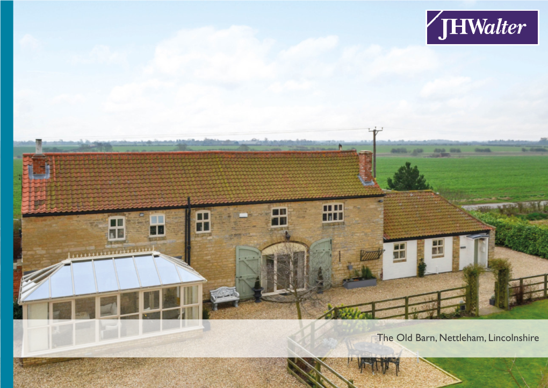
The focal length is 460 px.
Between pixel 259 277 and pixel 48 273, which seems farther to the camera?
pixel 259 277

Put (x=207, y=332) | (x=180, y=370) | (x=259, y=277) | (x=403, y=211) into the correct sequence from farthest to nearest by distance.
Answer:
1. (x=403, y=211)
2. (x=259, y=277)
3. (x=207, y=332)
4. (x=180, y=370)

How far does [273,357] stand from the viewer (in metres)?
15.5

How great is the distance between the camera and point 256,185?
862 inches

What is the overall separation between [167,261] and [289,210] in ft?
21.2

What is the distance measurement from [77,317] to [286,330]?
7.52m

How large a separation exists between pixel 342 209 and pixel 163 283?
10011mm

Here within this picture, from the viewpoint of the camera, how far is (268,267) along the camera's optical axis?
21.7 m

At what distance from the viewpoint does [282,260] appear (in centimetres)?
2123

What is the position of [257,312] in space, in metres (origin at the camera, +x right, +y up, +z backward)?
(-0.69, -5.02, -19.61)

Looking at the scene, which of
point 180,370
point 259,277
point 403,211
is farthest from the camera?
point 403,211

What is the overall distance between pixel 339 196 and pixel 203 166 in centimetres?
671

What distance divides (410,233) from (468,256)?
13.8 ft

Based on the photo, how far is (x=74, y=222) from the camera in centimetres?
1814

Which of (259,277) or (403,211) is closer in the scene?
(259,277)

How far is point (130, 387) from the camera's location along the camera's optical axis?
1345 cm

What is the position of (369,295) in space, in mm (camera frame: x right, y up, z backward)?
(4471, -4735, -21750)

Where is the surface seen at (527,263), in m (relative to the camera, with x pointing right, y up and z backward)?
(14.78, -4.07, -27.06)

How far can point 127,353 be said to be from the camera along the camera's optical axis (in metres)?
15.7

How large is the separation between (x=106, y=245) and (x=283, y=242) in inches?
307

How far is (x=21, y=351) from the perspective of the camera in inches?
616

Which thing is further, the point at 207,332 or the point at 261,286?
the point at 261,286

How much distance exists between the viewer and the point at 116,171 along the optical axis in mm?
20344
